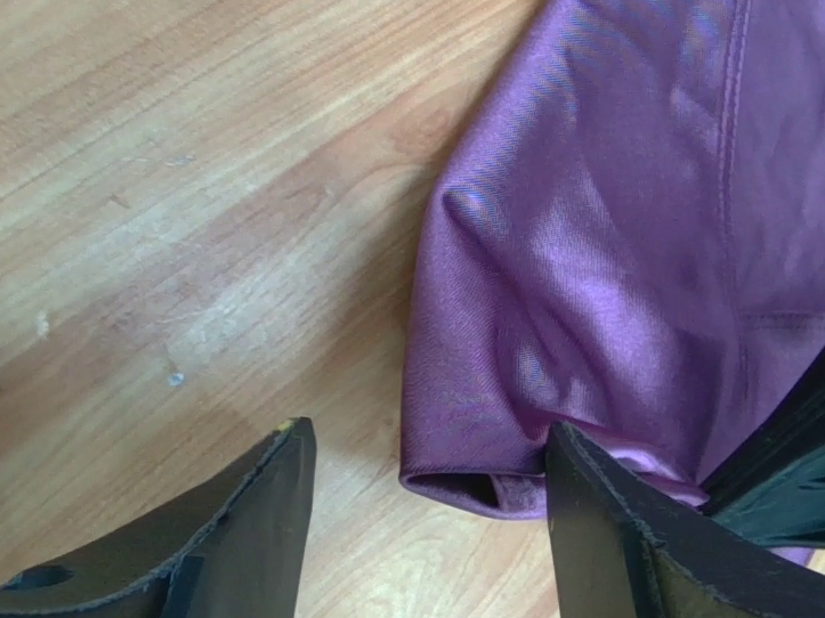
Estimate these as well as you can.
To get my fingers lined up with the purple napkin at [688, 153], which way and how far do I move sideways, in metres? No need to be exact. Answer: right: 0.08 m
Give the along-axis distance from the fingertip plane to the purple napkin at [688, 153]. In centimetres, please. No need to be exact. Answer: around 12 cm
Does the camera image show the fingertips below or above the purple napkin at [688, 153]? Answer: below
